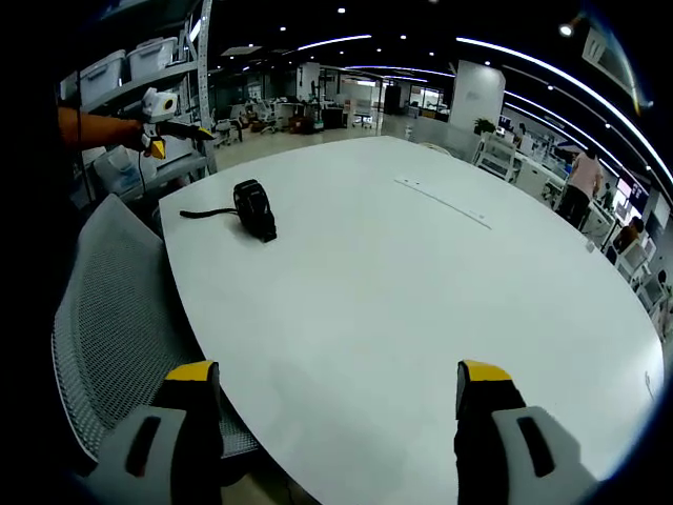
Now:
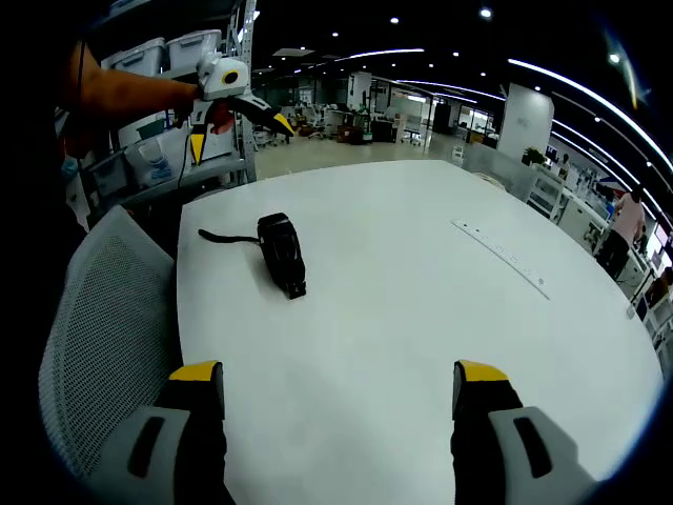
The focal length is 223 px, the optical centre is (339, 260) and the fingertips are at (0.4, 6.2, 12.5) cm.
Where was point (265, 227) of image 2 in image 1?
[240, 189]
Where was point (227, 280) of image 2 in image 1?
[212, 241]
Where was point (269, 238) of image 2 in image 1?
[244, 195]
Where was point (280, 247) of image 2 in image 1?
[254, 202]
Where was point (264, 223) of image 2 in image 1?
[239, 187]
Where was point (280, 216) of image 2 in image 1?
[252, 181]
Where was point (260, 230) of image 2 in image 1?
[236, 193]
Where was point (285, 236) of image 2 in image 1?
[257, 192]
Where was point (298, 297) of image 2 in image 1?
[272, 240]
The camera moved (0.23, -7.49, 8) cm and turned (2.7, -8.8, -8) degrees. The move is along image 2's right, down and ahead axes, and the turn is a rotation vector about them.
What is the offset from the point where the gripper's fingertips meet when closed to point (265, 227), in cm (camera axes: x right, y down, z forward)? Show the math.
In image 1: (240, 189)
Lens distortion: too large to triangulate
Depth ≈ 27.6 cm
Right of the camera ≈ -9.7 cm
Down from the camera ≈ -4.2 cm
From the fingertips = (right, down, depth) − fingertips = (-9.7, -4.2, 27.6) − (0.4, 6.2, 12.5) = (-10.1, -10.4, 15.1) cm
Would closing now pinch that exact spot? no
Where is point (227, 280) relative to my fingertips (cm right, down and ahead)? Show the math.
In image 1: (212, 241)
Lens distortion: too large to triangulate
Depth ≈ 30.9 cm
Right of the camera ≈ -17.1 cm
Down from the camera ≈ 3.0 cm
From the fingertips = (right, down, depth) − fingertips = (-17.1, 3.0, 30.9) − (0.4, 6.2, 12.5) = (-17.5, -3.2, 18.4) cm
Would closing now pinch that exact spot? no
